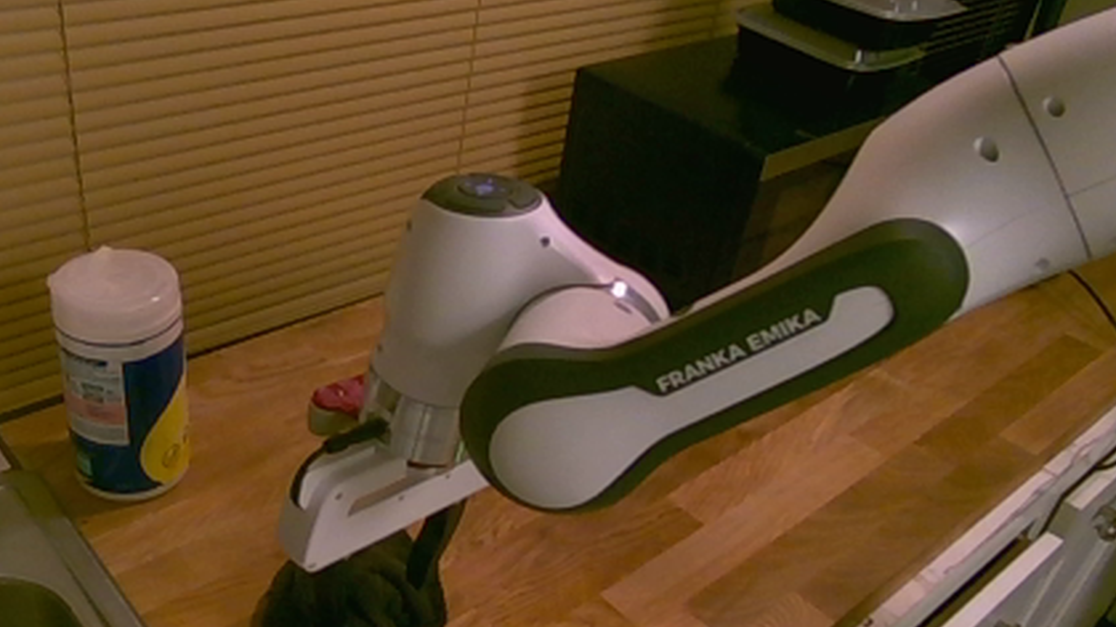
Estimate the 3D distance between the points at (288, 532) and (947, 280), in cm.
41.0
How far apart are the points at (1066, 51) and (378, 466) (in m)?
0.428
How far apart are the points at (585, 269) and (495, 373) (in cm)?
10.3
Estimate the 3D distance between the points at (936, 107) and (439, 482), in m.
0.387
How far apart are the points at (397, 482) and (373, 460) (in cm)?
3.6
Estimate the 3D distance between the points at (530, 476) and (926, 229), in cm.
22.1
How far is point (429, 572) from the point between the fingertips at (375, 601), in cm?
4.6
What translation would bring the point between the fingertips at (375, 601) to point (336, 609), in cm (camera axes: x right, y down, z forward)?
-2.6, -0.8, -5.5
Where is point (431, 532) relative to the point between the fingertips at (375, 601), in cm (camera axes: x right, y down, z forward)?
4.2, -5.4, -0.5
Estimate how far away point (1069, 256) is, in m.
0.497
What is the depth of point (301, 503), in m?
0.670
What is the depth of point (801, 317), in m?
0.494
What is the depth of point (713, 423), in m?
0.523
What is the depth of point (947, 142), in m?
0.493
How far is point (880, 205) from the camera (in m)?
0.492
